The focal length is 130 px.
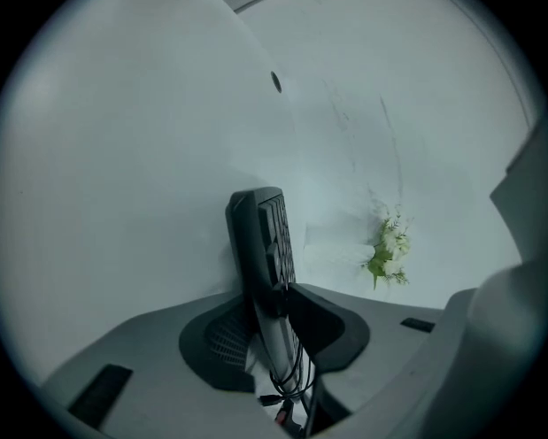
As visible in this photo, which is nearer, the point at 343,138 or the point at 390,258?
the point at 390,258

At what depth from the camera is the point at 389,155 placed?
0.316 m

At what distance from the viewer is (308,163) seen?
1.390 feet

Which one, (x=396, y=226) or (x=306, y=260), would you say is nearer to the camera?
(x=396, y=226)

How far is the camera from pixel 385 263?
29.3cm

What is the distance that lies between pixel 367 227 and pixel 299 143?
1.204 feet

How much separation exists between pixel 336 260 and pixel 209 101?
0.538m

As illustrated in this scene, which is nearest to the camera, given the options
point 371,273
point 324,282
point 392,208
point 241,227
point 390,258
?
point 241,227

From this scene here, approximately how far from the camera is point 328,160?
398 millimetres

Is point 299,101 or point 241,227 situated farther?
point 299,101

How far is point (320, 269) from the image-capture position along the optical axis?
48.9cm

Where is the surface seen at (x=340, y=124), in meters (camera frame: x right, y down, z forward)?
(0.215, -0.309, 0.353)

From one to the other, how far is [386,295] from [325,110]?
73.7cm

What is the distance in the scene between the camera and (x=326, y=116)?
0.362 metres

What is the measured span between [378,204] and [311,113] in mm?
379

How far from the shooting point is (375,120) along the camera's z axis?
30.5 centimetres

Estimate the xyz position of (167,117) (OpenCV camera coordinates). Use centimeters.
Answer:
(-8.5, -8.2, 7.4)

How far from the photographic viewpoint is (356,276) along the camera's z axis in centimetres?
44.1

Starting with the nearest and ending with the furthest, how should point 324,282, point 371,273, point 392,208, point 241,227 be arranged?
point 241,227 → point 392,208 → point 371,273 → point 324,282

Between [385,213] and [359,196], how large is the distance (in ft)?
0.342

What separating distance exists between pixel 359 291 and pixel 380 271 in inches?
8.24

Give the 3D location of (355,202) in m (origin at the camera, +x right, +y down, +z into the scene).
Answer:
(0.265, -0.056, 0.394)

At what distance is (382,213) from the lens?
365mm
